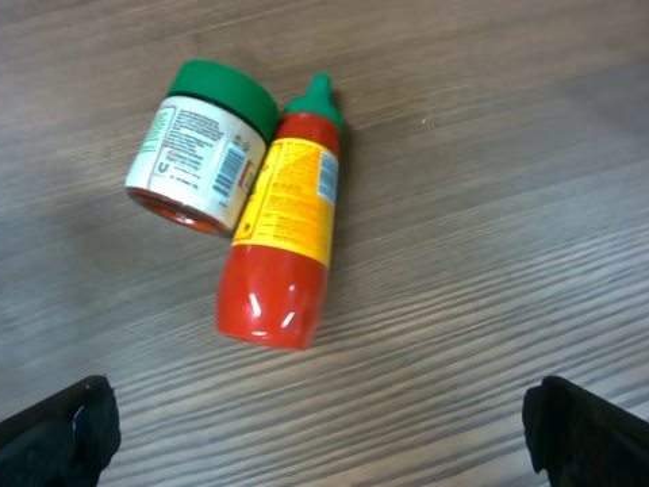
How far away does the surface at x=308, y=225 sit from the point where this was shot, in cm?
24.4

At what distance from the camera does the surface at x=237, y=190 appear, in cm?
24.7

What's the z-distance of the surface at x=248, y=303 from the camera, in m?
0.231

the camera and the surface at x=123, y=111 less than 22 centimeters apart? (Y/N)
N

